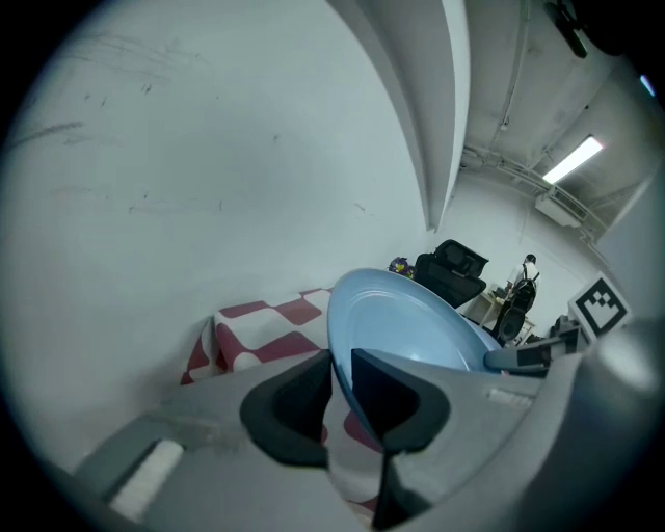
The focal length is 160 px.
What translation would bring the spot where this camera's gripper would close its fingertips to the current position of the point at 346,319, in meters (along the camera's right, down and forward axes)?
(0.002, -0.009, 0.024)

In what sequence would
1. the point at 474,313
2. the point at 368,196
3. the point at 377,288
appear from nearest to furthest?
the point at 377,288, the point at 368,196, the point at 474,313

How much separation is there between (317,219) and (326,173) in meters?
0.099

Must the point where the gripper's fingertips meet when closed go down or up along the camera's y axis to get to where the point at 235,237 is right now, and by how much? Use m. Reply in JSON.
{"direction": "up", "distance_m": 0.099}

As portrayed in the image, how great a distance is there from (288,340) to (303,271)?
0.172m

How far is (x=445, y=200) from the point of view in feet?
3.961

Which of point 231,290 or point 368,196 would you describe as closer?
point 231,290

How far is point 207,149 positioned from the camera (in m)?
0.123

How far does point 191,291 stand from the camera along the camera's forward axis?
173 millimetres

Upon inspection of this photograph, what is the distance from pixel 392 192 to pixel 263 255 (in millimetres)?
574

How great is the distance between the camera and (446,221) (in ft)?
9.062

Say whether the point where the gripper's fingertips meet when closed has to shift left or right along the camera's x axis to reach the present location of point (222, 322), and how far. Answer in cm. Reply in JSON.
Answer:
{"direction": "left", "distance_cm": 17.0}

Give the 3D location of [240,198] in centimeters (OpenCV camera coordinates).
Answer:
(-12.9, -9.5, 18.5)

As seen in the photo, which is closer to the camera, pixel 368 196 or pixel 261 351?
pixel 261 351

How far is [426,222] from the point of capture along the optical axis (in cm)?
193.9

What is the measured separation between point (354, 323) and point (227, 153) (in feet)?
0.797

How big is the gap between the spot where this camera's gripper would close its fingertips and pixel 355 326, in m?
0.030

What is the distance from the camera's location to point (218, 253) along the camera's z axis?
0.189 m

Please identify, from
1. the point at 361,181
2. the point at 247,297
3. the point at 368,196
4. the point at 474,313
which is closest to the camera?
the point at 247,297

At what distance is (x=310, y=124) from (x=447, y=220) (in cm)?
353.9

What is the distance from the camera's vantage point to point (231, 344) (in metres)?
0.170

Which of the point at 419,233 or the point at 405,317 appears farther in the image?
the point at 419,233

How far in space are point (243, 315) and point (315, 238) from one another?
212 mm

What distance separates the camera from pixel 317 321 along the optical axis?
28.3 cm

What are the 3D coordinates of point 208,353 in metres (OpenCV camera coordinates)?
(-0.213, 0.143, 0.202)

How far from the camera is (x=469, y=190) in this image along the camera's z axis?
2.418 meters

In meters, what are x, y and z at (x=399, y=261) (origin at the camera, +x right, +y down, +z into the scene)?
(0.193, -0.022, 0.449)
